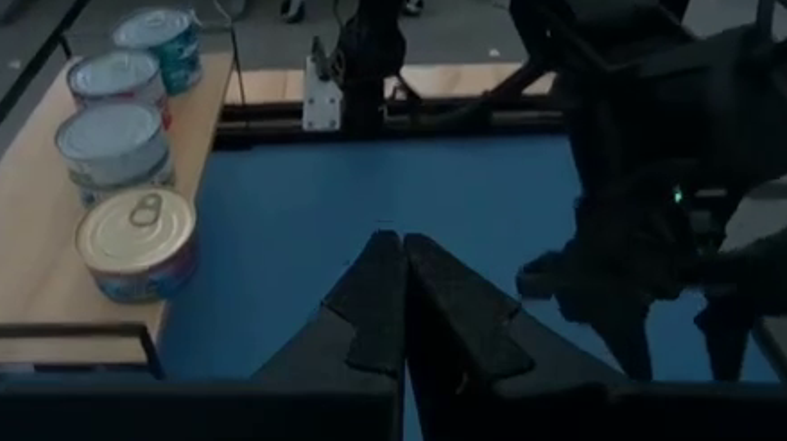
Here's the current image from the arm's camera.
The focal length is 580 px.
<question>To push the lid at (137, 228) out of the shot without it ever being centred, should the camera turn left or right?</question>
<answer>Right</answer>
<question>Which vertical edge of the picture, right or left, is furthest from the silver-lidded tin at (117, 76)?</question>
<answer>Right</answer>
<question>To turn away from the silver-lidded tin at (117, 76), should the wrist camera pan right or left?</question>
<answer>Right</answer>
<question>Which way, right or left, should the robot turn its wrist to bring the lid at (137, 228) to the middle of the picture?</question>
<answer>Left</answer>
